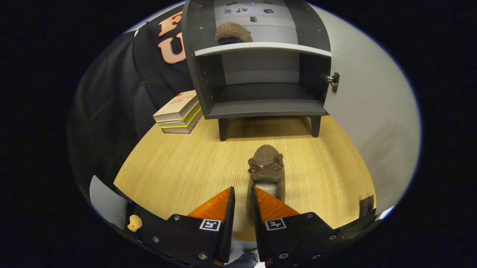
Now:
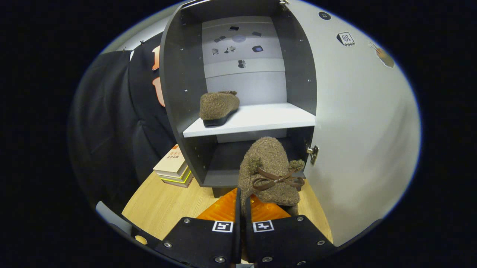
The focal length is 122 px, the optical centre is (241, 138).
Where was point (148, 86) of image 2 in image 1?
[153, 51]
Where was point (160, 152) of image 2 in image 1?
hidden
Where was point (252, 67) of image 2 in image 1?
[263, 22]
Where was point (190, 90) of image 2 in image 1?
[204, 29]
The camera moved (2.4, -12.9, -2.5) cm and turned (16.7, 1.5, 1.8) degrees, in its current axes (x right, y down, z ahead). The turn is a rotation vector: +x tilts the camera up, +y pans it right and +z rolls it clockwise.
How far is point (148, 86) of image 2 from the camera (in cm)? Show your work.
Match in image 1: (153, 51)
Lens distortion: too large to triangulate
Depth by eye ≈ 63.5 cm
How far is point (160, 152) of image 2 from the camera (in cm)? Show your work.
Match in image 1: hidden, so can't triangulate
Depth by eye ≈ 85.0 cm
